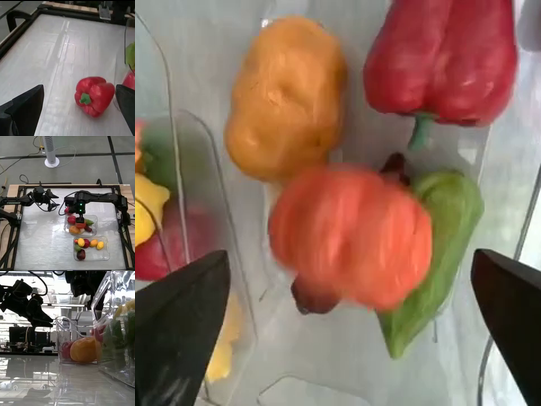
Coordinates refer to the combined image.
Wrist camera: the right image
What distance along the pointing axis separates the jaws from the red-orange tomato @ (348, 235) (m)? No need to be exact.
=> 0.05 m along the approach axis.
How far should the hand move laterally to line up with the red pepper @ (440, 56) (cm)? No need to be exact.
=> Approximately 4 cm to the right.
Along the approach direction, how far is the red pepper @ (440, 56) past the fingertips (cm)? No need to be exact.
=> 7 cm in the pointing direction.
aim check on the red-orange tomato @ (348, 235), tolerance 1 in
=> Yes.
